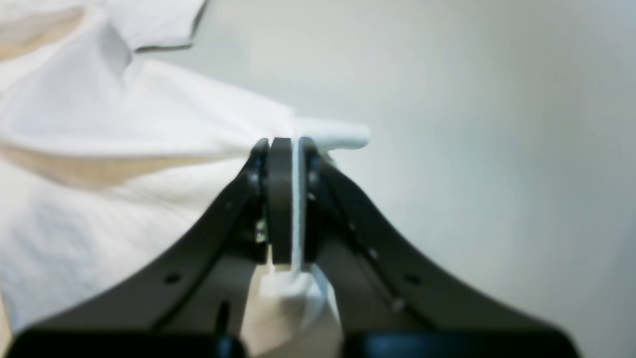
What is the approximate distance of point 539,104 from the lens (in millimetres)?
254

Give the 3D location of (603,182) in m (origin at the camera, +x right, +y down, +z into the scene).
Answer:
(0.228, 0.003, 0.242)

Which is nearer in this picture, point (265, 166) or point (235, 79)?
point (265, 166)

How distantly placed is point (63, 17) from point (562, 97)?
1.364 feet

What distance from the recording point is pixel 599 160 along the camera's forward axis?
0.245 m

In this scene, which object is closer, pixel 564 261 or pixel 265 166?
pixel 265 166

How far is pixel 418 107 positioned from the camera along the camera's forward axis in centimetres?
24.6

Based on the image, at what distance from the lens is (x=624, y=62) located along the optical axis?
26.7 centimetres

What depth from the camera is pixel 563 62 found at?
0.264 metres

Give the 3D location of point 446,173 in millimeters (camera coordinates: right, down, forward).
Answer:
(100, -5, 236)

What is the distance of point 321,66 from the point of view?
0.822 ft

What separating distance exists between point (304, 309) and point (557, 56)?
302 millimetres

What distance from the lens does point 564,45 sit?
0.268 meters

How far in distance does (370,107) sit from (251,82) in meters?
0.101

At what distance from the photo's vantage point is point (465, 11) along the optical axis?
0.272 m

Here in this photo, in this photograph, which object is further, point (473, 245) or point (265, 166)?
point (473, 245)

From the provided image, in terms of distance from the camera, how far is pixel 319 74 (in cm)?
24.9

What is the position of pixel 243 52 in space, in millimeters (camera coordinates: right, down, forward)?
(-64, -108, 250)

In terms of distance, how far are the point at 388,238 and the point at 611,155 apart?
28.6 cm

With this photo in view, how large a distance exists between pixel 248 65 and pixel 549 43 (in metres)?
0.268
